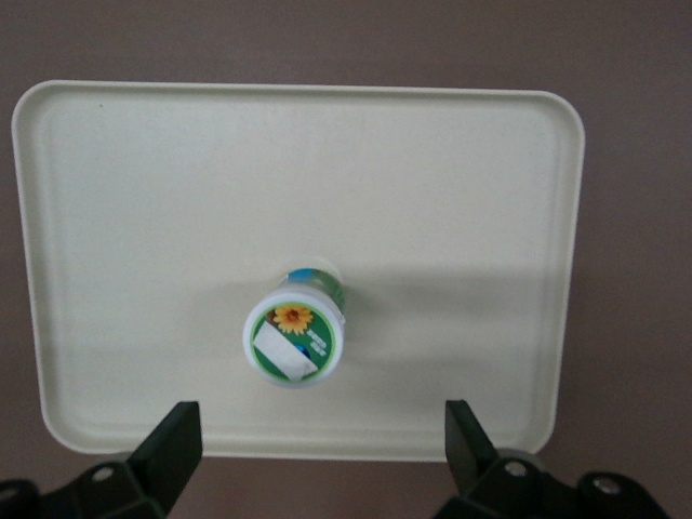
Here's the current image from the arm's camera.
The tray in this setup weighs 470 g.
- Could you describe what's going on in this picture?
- A cream tray with rounded corners lies on a brown surface, seen from above. A small tub with a white lid stands on it, and the lid has a green label with a yellow-orange flower. Two black gripper fingers reach in from the bottom of the view.
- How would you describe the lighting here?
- Dim, with soft shadows
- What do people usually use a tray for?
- A tray is normally used for carrying or holding things.
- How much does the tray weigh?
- The tray weighs 470 g.
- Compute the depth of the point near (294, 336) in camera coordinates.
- around 22.0 cm
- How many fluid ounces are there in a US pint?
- 16 US fluid ounces
